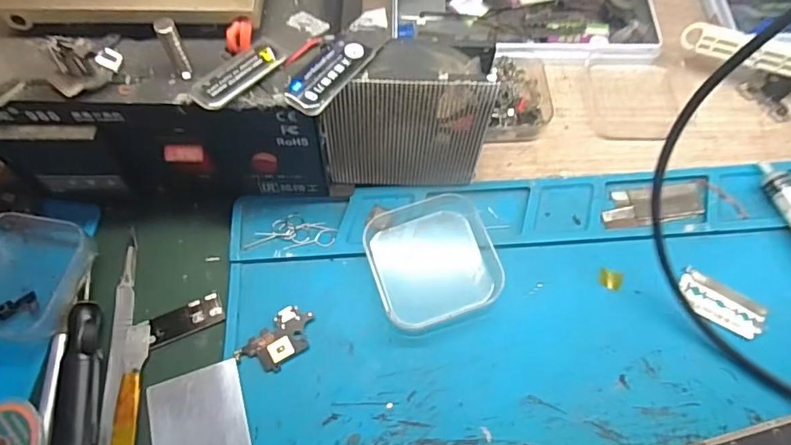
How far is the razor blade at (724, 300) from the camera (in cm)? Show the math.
Opposite edges: (680, 283), (765, 329)
Physical span ≈ 5.0 cm
Span in pixels = sqrt((765 - 680)^2 + (329 - 283)^2) = 97 px
Focal length ≈ 520 px
Depth = focal length * physical span / span in pixels = 520 * 5.0 / 97 = 26.8 cm
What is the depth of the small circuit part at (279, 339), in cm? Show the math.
Opposite edges: (235, 357), (313, 315)
Physical span ≈ 4.4 cm
Span in pixels = sqrt((313 - 235)^2 + (357 - 315)^2) = 89 px
Depth = focal length * physical span / span in pixels = 520 * 4.4 / 89 = 25.7 cm
